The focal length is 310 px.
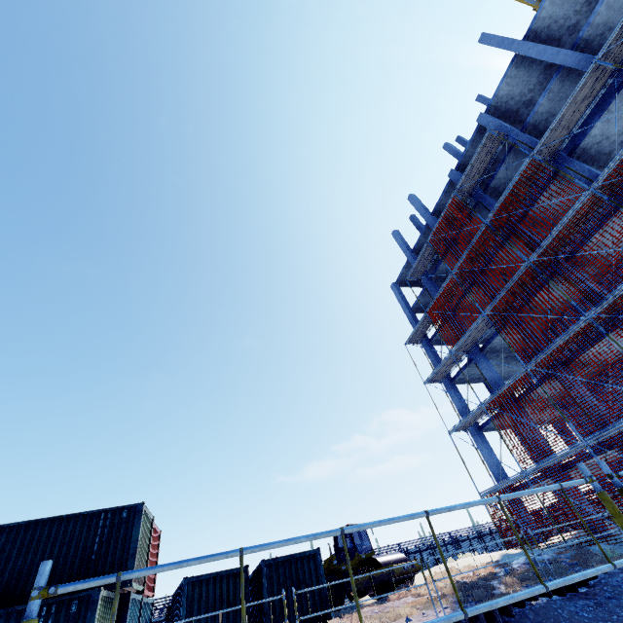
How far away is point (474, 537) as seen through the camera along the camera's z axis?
71.9 ft

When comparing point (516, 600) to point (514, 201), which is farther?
point (514, 201)

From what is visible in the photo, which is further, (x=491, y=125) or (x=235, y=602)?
(x=491, y=125)

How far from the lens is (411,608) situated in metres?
10.2

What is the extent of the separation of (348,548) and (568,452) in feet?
40.6

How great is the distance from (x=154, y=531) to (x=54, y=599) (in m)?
6.04

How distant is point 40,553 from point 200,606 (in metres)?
5.95

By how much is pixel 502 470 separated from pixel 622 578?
1213cm

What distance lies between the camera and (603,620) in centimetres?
794

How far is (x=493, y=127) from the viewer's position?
21188 mm

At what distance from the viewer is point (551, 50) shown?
57.4 ft

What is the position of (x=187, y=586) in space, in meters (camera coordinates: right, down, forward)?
(-4.63, 10.26, 11.62)

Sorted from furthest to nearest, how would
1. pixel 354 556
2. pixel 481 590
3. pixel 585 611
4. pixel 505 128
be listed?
1. pixel 505 128
2. pixel 354 556
3. pixel 481 590
4. pixel 585 611

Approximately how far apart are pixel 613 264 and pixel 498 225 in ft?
21.0

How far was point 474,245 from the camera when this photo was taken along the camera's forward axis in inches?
810

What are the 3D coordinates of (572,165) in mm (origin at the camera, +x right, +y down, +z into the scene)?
(13727, -7643, 16359)

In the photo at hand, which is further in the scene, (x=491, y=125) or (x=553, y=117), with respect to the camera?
(x=491, y=125)

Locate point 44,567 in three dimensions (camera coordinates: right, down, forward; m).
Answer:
(-1.35, 1.29, 1.57)

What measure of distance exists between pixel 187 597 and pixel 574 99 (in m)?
27.0

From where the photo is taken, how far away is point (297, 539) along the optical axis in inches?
73.6

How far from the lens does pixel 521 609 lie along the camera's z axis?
8641 millimetres

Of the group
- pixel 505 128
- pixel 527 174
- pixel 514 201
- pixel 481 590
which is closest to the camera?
pixel 481 590

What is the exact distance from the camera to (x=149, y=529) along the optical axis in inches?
539
